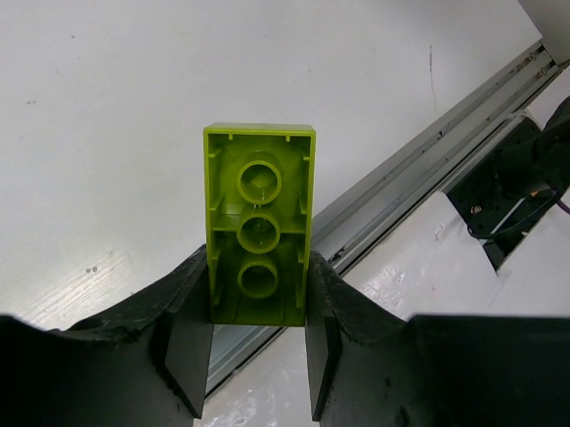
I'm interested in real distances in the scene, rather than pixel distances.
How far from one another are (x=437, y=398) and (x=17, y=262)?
0.358 m

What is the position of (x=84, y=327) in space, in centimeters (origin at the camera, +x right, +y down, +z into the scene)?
(-3.7, 2.1, 7.0)

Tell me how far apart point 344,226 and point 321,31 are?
0.771ft

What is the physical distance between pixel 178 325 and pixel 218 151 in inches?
2.02

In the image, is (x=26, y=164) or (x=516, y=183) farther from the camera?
(x=516, y=183)

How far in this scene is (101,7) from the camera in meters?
0.372

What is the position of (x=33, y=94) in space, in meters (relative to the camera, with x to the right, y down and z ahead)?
(-0.226, -0.107, 0.336)

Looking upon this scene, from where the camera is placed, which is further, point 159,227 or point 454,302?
point 454,302

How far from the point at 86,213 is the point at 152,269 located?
0.075m

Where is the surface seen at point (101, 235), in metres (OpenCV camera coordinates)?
(-0.161, 0.020, 0.332)

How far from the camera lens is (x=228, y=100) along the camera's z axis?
39.9cm

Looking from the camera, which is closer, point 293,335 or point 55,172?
point 55,172

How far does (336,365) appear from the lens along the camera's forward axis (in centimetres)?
7.4

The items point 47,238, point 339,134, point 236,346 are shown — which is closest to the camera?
point 47,238

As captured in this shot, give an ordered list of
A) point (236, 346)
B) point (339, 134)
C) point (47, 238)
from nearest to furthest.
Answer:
point (47, 238) < point (236, 346) < point (339, 134)

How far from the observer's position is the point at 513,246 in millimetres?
500

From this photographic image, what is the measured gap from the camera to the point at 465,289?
17.79 inches

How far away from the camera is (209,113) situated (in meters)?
0.389

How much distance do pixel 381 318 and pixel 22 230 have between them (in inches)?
13.10

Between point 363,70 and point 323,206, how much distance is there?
183 mm

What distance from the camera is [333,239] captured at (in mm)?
417

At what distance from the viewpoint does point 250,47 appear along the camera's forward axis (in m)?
0.421

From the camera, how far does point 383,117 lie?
1.523 feet
